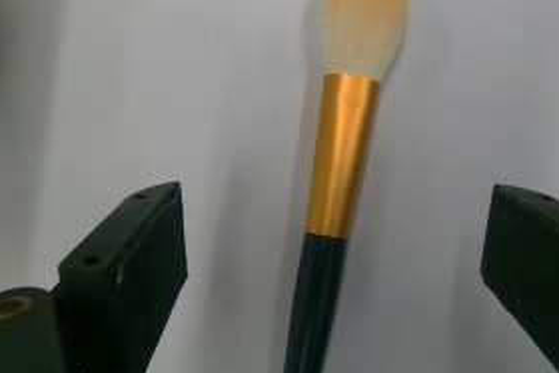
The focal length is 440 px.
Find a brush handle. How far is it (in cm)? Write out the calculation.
Location: (322, 256)
Edges: (291, 337), (326, 343)
Size in the image = sqrt((326 - 291)**2 + (343 - 337)**2) = 36 px
Physical size ~ 1.1 cm
Depth = focal length * physical size / size in the image = 440 * 1.1 / 36 = 13.4 cm
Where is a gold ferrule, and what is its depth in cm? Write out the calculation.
Location: (352, 90)
Edges: (329, 236), (352, 76)
Size in the image = sqrt((352 - 329)**2 + (236 - 76)**2) = 162 px
Physical size ~ 4.5 cm
Depth = focal length * physical size / size in the image = 440 * 4.5 / 162 = 12.2 cm
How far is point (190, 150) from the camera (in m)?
0.13
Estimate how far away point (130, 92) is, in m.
0.13
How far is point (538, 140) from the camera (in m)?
0.13
